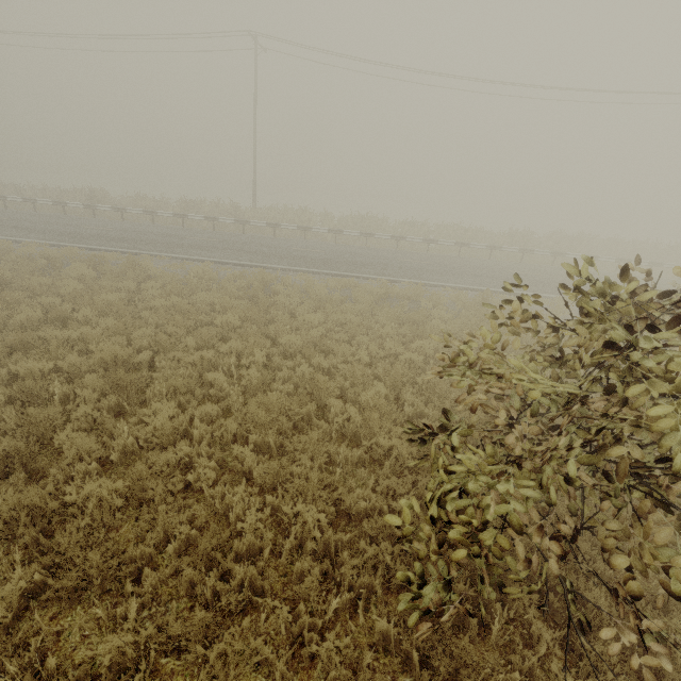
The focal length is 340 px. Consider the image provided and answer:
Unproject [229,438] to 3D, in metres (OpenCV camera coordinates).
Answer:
(-1.87, 1.66, 5.73)

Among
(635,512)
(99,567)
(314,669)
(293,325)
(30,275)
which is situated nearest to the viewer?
(635,512)

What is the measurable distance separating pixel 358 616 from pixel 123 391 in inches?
212

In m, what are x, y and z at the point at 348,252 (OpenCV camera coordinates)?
(0.44, -4.86, 18.86)

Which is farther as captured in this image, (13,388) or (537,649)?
(13,388)

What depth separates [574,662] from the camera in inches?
135

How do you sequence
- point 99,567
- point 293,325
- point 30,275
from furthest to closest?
point 30,275 > point 293,325 > point 99,567

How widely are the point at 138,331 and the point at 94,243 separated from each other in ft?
36.9

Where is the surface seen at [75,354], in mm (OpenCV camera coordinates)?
(-5406, 293, 6934)

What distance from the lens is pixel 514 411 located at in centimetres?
317

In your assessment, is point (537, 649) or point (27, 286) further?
point (27, 286)

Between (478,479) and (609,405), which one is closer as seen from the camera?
(478,479)

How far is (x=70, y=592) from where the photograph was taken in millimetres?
3650

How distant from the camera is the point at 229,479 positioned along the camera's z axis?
5.08 metres

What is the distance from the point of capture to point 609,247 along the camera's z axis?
27.8 meters

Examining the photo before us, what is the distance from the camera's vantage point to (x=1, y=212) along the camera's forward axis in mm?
20641

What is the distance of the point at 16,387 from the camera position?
5.99 m

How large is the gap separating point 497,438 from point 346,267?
13102 millimetres

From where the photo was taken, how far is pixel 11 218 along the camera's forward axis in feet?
62.2

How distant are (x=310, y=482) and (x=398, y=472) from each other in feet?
5.14

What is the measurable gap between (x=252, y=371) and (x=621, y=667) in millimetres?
6408
